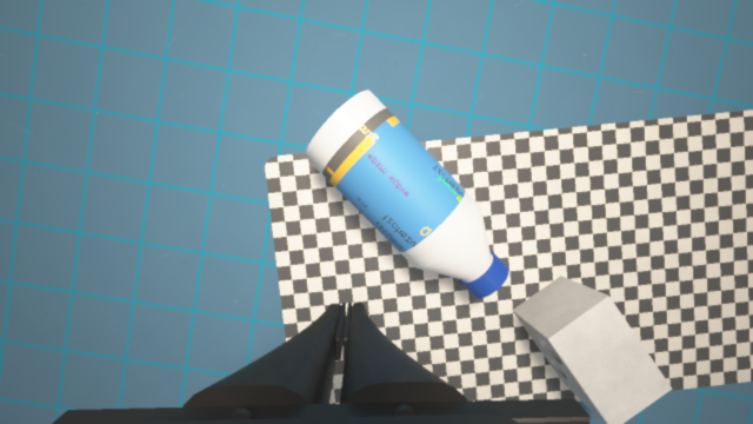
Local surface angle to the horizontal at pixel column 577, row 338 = 0°
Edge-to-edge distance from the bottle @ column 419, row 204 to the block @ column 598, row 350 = 4.4 cm
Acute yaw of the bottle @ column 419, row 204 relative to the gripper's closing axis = 46°
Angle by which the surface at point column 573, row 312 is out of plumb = 1°
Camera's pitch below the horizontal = 86°
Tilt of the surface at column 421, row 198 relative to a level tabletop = 5°
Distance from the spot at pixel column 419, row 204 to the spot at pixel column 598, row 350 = 14.8 cm
